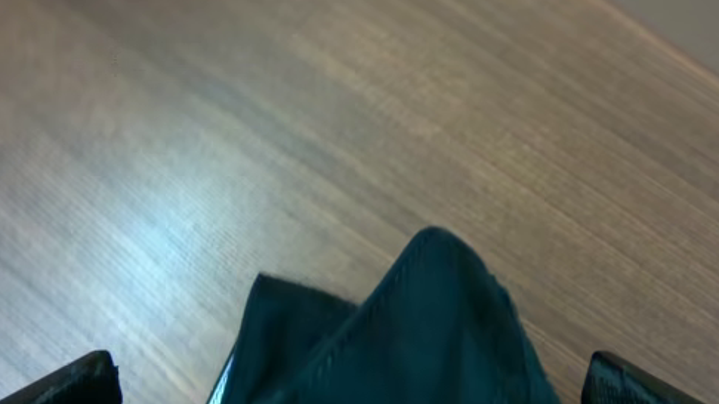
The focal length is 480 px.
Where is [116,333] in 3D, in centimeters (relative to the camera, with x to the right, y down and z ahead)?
(-10.9, 5.9, 21.2)

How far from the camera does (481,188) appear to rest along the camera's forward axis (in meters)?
0.274

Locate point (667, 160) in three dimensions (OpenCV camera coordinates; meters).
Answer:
(0.196, -0.026, 0.304)

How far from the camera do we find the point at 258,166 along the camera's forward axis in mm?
257

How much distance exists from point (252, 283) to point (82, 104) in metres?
0.135

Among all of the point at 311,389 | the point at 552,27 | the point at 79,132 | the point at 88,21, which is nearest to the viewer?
the point at 311,389

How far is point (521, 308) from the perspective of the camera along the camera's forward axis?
0.248 metres

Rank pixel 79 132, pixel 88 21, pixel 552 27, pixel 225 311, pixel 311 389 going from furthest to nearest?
pixel 552 27 > pixel 88 21 > pixel 79 132 > pixel 225 311 > pixel 311 389

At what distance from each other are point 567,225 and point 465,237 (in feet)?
0.205

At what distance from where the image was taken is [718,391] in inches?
9.73

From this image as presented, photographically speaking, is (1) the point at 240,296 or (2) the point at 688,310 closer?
(1) the point at 240,296

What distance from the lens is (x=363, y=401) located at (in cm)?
20.0

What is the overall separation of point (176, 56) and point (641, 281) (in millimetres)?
292

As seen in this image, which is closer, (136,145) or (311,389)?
(311,389)

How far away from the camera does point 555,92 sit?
311mm

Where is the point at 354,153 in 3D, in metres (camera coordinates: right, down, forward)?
(-0.003, -0.027, 0.270)

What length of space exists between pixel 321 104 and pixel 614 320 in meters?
0.199

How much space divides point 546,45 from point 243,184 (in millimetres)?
225

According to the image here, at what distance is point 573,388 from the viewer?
0.774 ft

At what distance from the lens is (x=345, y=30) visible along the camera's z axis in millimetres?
305

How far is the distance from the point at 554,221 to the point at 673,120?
0.416ft

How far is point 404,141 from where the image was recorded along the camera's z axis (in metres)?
0.278
